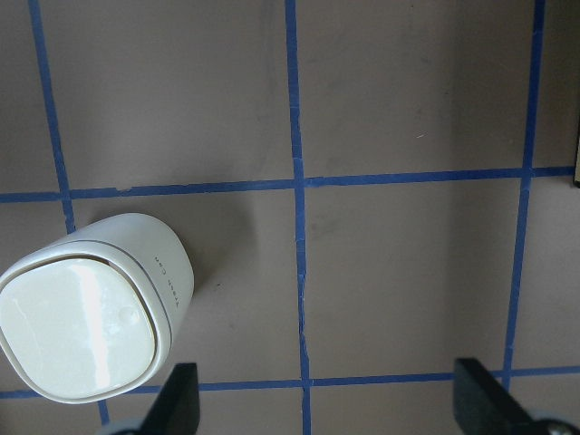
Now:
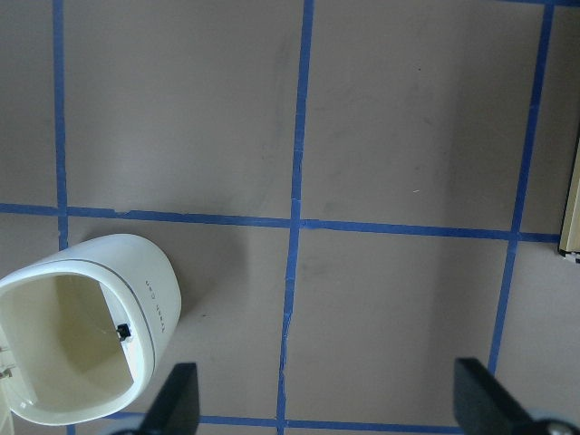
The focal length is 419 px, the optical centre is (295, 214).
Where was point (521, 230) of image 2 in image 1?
[533, 166]
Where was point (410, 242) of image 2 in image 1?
[418, 190]
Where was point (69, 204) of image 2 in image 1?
[70, 187]
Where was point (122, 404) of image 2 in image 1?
[144, 379]
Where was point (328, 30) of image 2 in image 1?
out of view
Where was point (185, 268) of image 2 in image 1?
[194, 240]
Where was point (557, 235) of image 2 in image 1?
[572, 167]
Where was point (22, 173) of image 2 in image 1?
[20, 161]
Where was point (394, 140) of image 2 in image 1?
[393, 85]
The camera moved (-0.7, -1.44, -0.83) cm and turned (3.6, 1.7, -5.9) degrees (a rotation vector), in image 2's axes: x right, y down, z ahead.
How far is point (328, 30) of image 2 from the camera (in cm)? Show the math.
In image 1: out of view, so can't triangulate
Depth by eye: about 40.6 cm
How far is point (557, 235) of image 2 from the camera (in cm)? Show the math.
In image 1: (572, 167)
Lens distortion: small
Corrected for the turn = (572, 167) rotated by (-3.6, -1.7, 5.9) degrees = (556, 222)
Disparity in y = 222 - 235 = -13 px
Pixels from centre = 222 - 214 = 8 px
Depth = (focal length * move down - pixels from centre * move ahead) / disparity = (419 * (-1.44) - 8 * (-0.83)) / (-13) = (-603.36 - (-6.64)) / (-13) = -596.72 / (-13) = 45.9 cm
